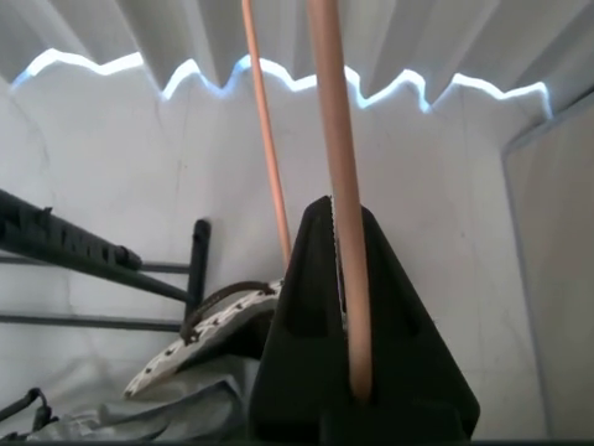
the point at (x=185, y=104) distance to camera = 115.4 cm
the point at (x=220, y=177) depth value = 110.9 cm
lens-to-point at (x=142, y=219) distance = 107.2 cm
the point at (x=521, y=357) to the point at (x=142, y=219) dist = 105.2 cm
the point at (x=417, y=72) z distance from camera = 113.6 cm
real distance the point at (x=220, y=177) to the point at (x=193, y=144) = 12.6 cm
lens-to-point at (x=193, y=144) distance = 112.8 cm
